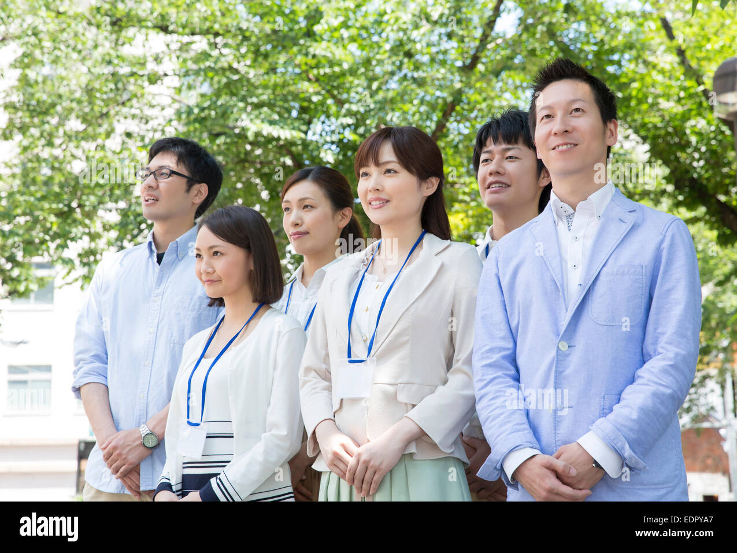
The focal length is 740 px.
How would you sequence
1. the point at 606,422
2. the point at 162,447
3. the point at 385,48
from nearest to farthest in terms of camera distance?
the point at 606,422 → the point at 162,447 → the point at 385,48

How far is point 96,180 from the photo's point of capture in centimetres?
829

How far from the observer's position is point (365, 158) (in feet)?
9.53

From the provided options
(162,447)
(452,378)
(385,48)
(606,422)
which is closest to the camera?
(606,422)

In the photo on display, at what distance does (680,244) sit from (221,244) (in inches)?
71.4

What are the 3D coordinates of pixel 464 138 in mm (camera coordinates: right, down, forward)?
(1125, -1617, 8714)

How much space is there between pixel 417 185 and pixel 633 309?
3.20 ft

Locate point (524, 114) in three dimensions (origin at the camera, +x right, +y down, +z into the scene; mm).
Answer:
(742, -769, 3535)

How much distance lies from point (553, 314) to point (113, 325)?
223cm

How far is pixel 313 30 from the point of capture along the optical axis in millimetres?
9334

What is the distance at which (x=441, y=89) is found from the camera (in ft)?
27.6

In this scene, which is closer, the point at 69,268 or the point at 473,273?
the point at 473,273

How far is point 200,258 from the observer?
3191 mm

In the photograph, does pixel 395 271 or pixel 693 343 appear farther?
pixel 395 271

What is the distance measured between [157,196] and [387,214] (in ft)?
4.92

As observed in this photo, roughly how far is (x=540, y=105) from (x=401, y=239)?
73 cm

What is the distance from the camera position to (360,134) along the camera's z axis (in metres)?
8.55

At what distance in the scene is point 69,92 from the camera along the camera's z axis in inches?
353

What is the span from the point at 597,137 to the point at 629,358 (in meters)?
0.77

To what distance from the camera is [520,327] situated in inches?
96.5

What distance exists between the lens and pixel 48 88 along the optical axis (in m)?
8.94

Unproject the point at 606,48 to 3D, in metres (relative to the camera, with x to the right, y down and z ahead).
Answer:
(2.99, -2.86, 9.34)
